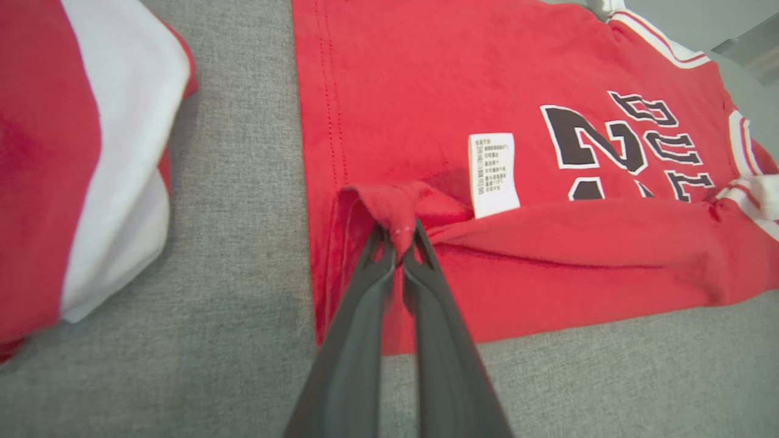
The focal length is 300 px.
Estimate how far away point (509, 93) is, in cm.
17.3
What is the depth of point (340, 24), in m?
0.152
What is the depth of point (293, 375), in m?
0.102
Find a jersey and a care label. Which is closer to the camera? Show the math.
Jersey: at (426, 78), depth ≈ 15.9 cm
Care label: at (493, 174), depth ≈ 12.0 cm
Depths: 12.0 < 15.9
Closer: care label
